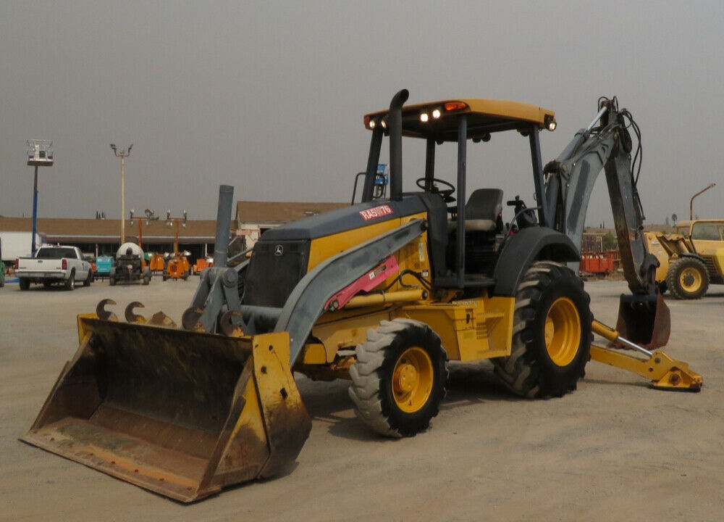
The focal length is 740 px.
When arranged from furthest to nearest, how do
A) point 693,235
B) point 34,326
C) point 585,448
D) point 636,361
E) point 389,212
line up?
point 693,235
point 34,326
point 636,361
point 389,212
point 585,448

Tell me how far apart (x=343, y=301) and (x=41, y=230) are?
60827 millimetres

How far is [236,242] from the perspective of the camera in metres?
34.7

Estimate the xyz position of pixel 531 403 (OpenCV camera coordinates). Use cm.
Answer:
(165, 138, 717)

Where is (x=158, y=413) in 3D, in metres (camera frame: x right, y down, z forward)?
(-1.60, 1.20, 5.79)

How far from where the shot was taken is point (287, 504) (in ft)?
14.5

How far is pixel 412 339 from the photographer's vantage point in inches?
229

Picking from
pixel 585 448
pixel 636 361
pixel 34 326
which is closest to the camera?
pixel 585 448

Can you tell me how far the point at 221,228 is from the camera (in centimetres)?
634

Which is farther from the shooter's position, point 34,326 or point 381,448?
point 34,326

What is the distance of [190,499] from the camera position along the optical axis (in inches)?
173

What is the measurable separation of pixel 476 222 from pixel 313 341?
2259 mm

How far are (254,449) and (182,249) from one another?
60.4 meters

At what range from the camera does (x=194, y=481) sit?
15.3ft

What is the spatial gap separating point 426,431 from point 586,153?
169 inches

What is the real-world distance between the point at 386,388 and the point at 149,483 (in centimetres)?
182

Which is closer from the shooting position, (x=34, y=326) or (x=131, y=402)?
(x=131, y=402)

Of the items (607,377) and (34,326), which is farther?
(34,326)

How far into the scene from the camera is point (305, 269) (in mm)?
6023

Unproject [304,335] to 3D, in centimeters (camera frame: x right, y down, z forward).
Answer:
(-43, 55, 551)

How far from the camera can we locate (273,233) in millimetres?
6504

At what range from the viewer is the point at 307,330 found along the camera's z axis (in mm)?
5527

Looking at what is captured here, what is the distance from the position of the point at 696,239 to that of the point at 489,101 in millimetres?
17800
